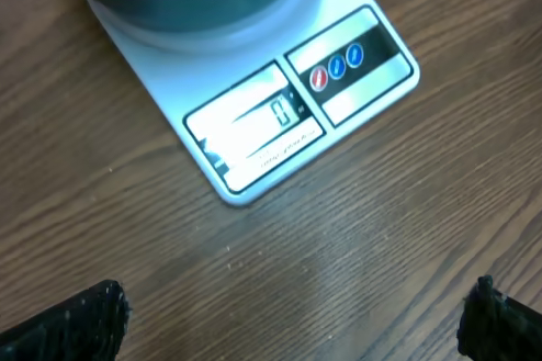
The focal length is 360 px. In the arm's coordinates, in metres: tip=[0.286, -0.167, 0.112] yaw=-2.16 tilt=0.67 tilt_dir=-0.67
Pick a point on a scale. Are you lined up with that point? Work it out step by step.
Scale: pixel (267, 86)
Where the gripper would land if it went straight down: (284, 274)
Gap right in the image ≈ -0.014 m
Gap up in the image ≈ 0.111 m
Image right, in the arm's axes = (cos(yaw), sin(yaw)) = (cos(-2.16), sin(-2.16)) = (-0.556, -0.831)
Image up, in the arm's axes = (-sin(yaw), cos(yaw)) = (0.831, -0.556)
Move = gap right × image right + gap up × image up = -0.014 × (-0.556, -0.831) + 0.111 × (0.831, -0.556) = (0.100, -0.050) m
Target = tip + move = (0.286, -0.167) + (0.100, -0.050) = (0.386, -0.217) m
Length of the move = √(0.100² + (-0.050)²) = 0.112 m
Lined up (within 0.02 m)? 0.112 ≥ 0.02, so no
